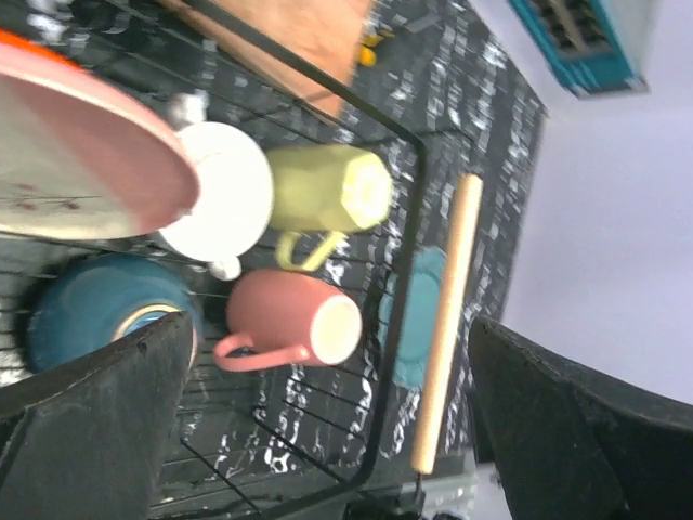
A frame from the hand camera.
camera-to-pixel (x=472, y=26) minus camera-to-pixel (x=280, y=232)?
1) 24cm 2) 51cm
1

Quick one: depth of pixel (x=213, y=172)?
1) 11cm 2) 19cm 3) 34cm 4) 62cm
3

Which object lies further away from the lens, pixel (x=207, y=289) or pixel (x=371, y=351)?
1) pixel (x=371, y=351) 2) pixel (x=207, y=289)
1

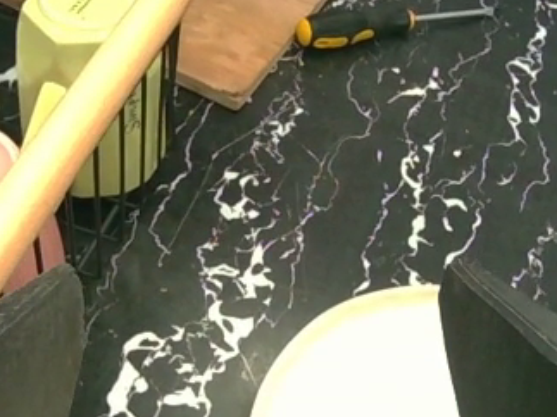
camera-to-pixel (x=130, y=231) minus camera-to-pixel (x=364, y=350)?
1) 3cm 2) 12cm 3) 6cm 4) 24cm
3

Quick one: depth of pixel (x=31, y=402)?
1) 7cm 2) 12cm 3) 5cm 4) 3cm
2

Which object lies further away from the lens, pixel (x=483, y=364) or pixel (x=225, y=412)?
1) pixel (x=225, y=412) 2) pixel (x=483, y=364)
1

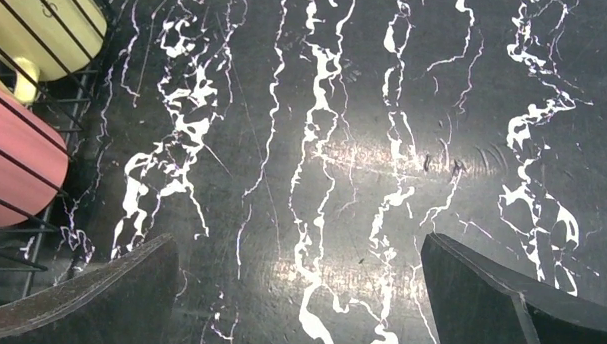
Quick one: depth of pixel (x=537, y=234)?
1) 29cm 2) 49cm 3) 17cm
1

